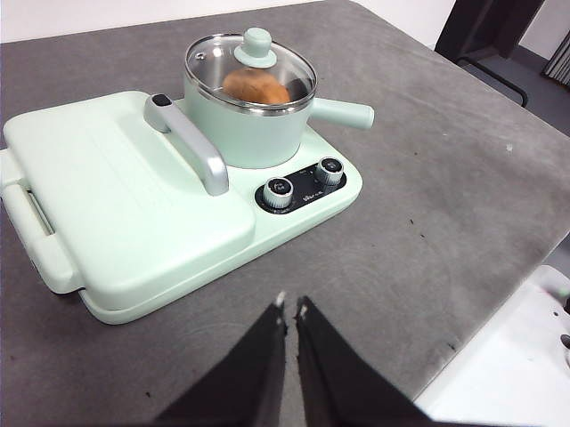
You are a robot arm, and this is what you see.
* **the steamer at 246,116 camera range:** 17.1 in
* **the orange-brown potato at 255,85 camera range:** 17.9 in
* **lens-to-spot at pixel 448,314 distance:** 18.9 in
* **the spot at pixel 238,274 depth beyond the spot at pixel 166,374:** 3.3 in
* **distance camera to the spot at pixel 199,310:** 16.5 in
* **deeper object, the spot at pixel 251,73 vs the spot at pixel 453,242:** the spot at pixel 453,242
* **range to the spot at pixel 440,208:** 23.8 in
